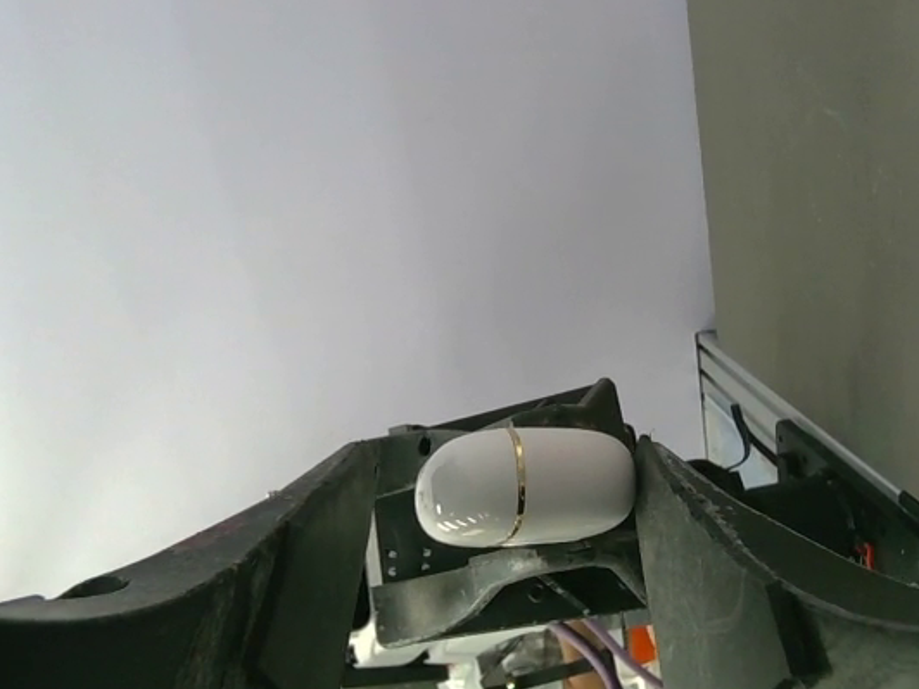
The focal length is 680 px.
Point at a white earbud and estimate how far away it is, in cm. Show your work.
Position in the image: (505, 486)
Edges: (525, 429), (525, 544)
Size in pixels = 544 − 429 = 115 px
True size ≈ 2.3 cm
Depth = focal length × true size / size in pixels = 680 × 2.3 / 115 = 13.6 cm
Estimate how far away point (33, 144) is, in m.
0.620
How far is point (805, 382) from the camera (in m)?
0.507
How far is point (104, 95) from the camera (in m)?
0.614
